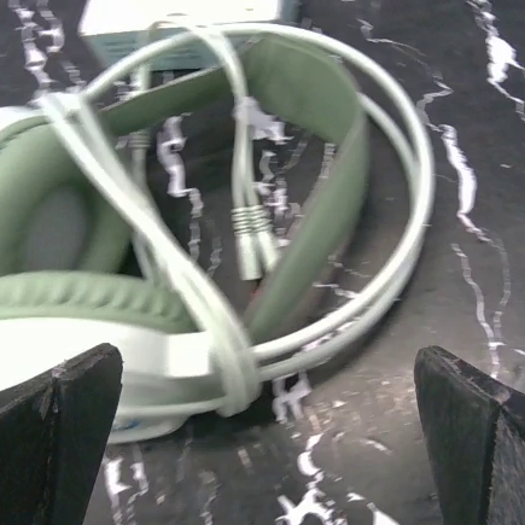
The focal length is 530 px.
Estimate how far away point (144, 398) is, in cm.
18.3
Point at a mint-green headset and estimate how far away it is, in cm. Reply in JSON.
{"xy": [27, 210], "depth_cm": 19.6}
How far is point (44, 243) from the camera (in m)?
0.21
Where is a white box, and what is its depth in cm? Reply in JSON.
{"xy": [105, 27], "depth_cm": 28.6}
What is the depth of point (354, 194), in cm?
22.4
